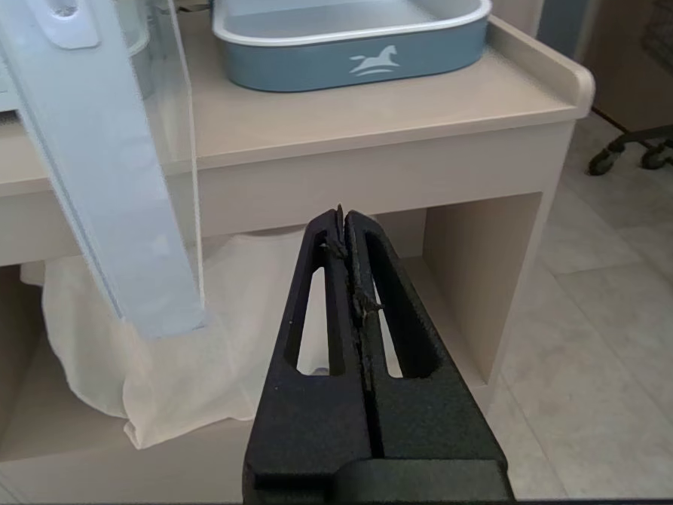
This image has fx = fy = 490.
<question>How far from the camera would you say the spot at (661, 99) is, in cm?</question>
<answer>198.3</answer>
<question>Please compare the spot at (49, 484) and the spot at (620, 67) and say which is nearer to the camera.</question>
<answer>spot at (49, 484)</answer>
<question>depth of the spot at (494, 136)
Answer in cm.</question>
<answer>51.2</answer>
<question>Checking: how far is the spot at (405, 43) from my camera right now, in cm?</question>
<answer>55.2</answer>
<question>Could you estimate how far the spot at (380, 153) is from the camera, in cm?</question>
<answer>49.9</answer>
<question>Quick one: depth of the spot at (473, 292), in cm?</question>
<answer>82.3</answer>
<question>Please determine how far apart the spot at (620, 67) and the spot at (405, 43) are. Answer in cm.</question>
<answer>202.6</answer>
